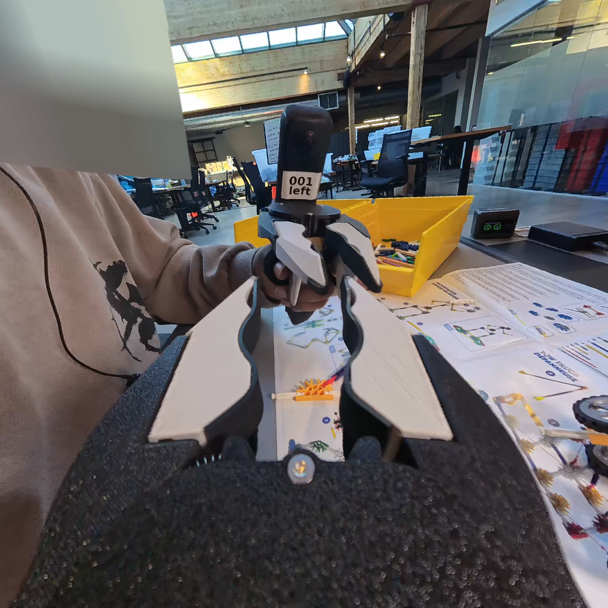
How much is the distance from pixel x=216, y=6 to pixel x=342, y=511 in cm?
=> 608.8 cm
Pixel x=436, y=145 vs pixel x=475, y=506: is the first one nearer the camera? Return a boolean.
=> false
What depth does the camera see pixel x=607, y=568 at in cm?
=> 13.1 cm
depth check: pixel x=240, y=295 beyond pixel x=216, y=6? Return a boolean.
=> false
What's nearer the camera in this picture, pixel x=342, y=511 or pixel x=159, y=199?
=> pixel x=342, y=511
